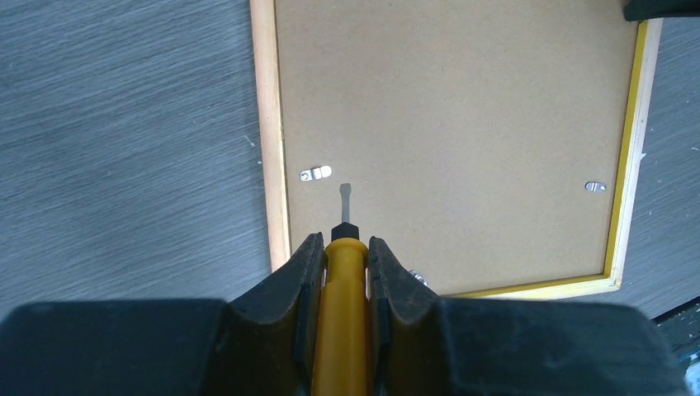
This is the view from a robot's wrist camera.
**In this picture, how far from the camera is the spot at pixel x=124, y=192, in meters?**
0.257

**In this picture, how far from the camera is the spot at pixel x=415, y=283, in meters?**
0.092

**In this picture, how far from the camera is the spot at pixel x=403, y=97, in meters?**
0.276

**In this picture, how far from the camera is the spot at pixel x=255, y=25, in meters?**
0.244

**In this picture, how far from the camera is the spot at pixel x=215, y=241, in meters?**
0.278

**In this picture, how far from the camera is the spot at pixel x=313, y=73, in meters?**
0.259

